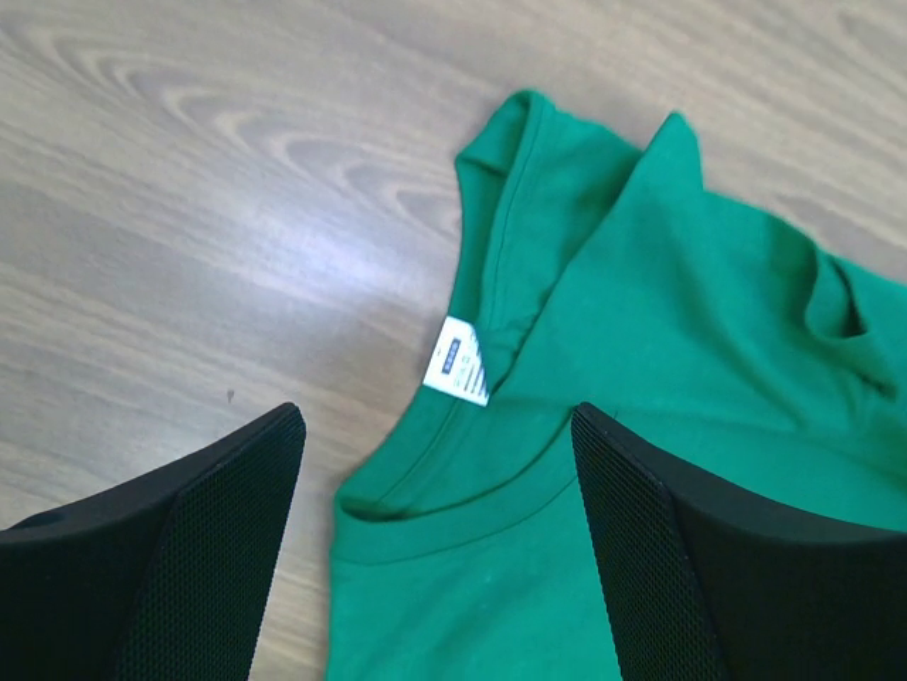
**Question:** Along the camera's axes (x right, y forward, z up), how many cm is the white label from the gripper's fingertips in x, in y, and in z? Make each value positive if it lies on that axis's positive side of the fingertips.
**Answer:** (0.5, 8.6, 0.6)

